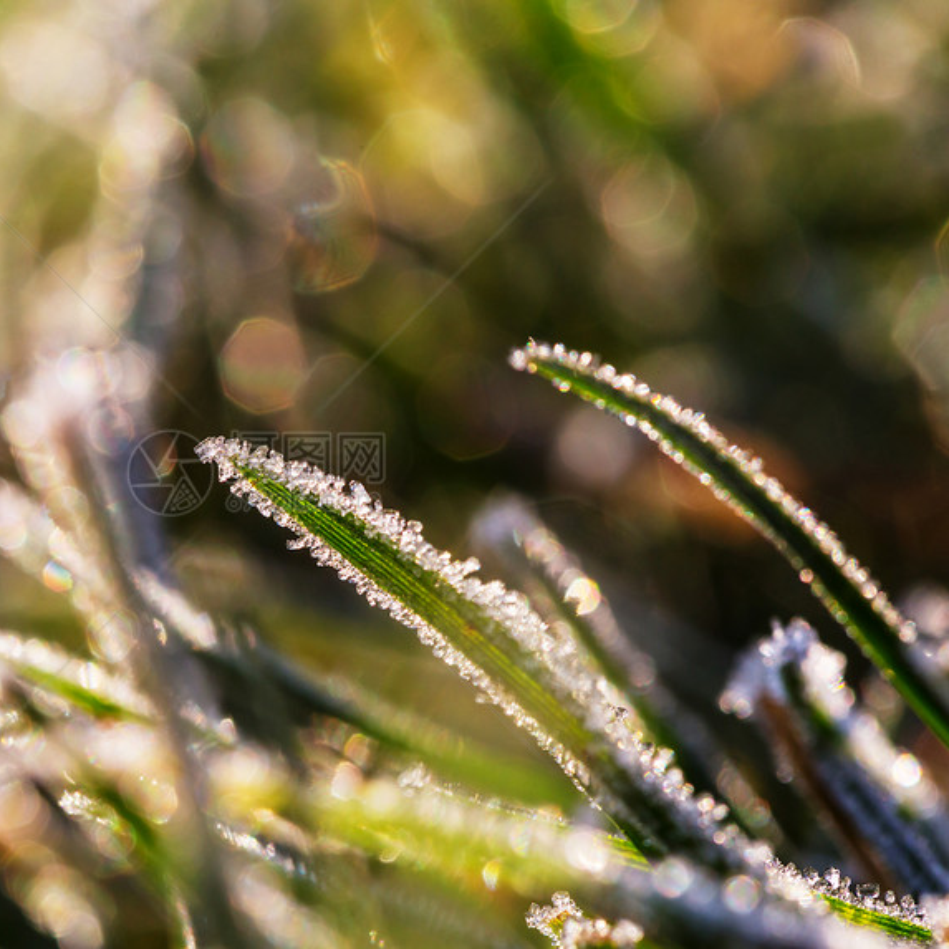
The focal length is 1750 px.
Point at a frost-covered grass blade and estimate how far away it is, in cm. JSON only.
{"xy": [487, 648], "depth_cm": 8.5}
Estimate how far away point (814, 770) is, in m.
0.09
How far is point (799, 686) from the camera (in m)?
0.10
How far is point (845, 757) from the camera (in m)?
0.09
